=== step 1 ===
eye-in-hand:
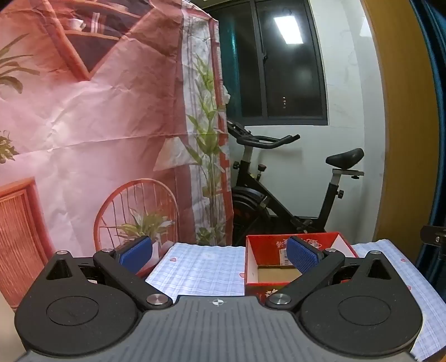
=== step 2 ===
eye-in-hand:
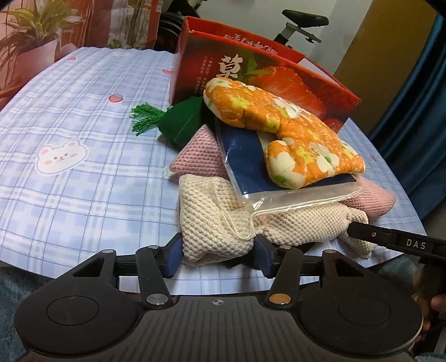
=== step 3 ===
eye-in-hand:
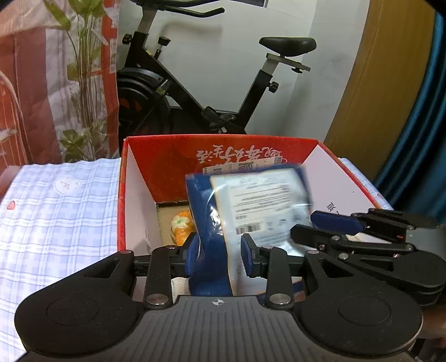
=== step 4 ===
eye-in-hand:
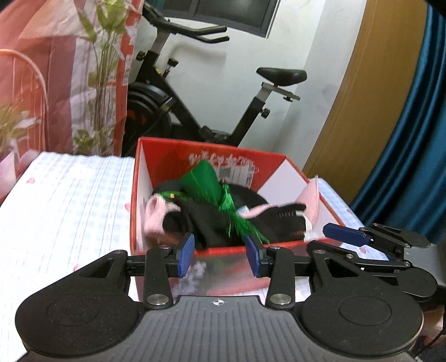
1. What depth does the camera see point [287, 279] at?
It's 7.2 cm away.
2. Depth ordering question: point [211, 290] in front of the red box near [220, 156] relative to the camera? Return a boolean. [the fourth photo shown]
true
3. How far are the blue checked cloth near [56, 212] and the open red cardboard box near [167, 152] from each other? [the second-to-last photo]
approx 22.6 cm
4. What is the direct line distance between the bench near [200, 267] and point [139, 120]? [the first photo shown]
My estimate is 54.5 cm.
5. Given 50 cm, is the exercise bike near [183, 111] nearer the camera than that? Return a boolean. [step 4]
false
